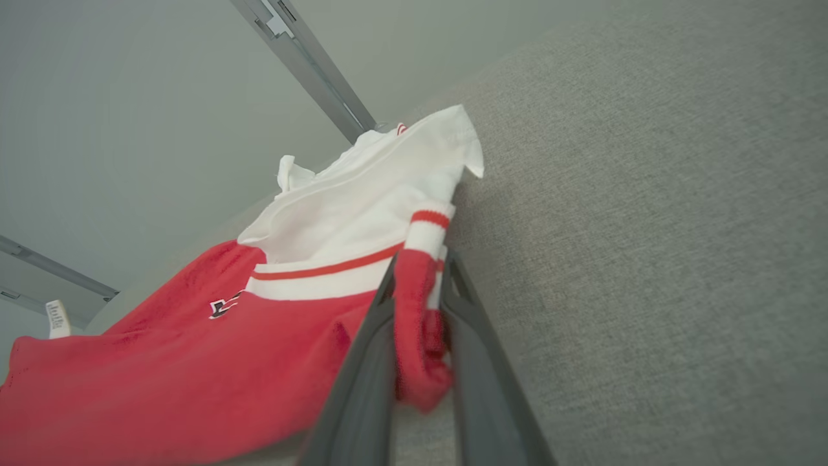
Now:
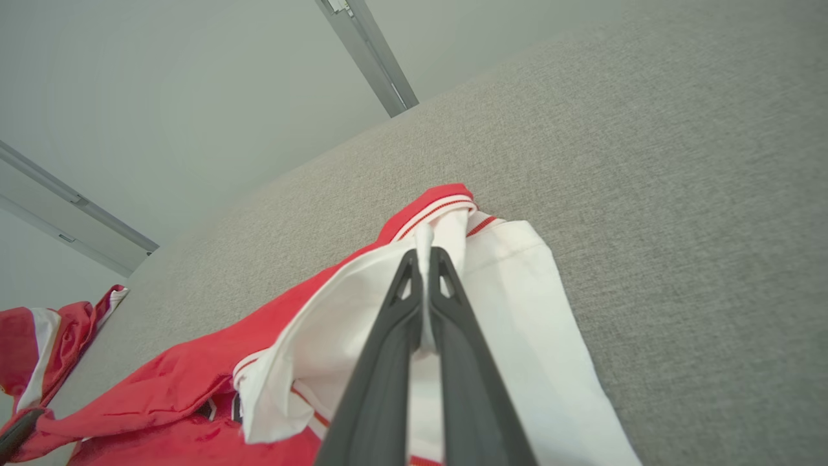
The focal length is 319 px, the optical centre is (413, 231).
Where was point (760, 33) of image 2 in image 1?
[718, 58]
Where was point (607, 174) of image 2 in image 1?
[565, 242]
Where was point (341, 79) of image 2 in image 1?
[290, 105]
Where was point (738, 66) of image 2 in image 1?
[698, 102]
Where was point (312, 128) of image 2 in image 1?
[265, 156]
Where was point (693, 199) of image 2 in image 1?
[662, 279]
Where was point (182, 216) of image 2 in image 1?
[137, 258]
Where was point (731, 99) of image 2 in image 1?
[694, 145]
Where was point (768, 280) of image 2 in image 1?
[755, 393]
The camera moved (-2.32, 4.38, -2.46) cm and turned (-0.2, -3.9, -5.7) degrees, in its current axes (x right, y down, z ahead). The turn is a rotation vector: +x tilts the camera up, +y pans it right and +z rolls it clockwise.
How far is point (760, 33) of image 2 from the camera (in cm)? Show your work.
In image 1: (718, 58)
Lens distortion: too large to triangulate
Estimated depth ~ 18.7 cm
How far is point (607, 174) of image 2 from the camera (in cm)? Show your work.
In image 1: (565, 242)
Lens distortion: small
Without the rotation = (565, 242) rotated by (0.2, 3.9, 5.7) degrees = (591, 258)
Parallax in y = 258 - 174 = 84 px
Pixels from centre = 258 - 231 = 27 px
Depth = (focal length * move down - pixels from centre * move ahead) / parallax = (319 * 4.38 - 27 * (-2.46)) / 84 = (1397.22 - (-66.42)) / 84 = 1463.64 / 84 = 17.4 cm
